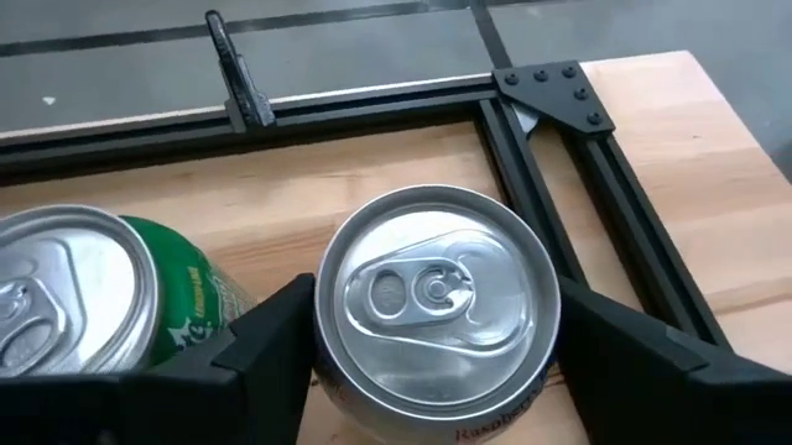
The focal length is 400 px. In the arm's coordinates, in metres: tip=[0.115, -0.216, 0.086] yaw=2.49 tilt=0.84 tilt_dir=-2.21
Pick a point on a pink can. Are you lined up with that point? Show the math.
Pink can: at (432, 297)
Spot straight below the gripper: (442, 290)
Error right in the image ~ -0.003 m
Error up in the image ~ -0.007 m
Image right, in the arm's axes = (cos(yaw), sin(yaw)) = (cos(2.49), sin(2.49)) = (-0.795, 0.606)
Image up, in the arm's axes = (-sin(yaw), cos(yaw)) = (-0.606, -0.795)
Move = error right * image right + error up * image up = -0.003 * (-0.795, 0.606) + (-0.007) * (-0.606, -0.795) = (0.007, 0.004) m
New position = tip + move = (0.115, -0.216) + (0.007, 0.004) = (0.122, -0.212) m
Distance to move = sqrt(0.007**2 + 0.004**2) = 0.008 m
Lined up (within 0.02 m)? 0.008 < 0.02, so yes
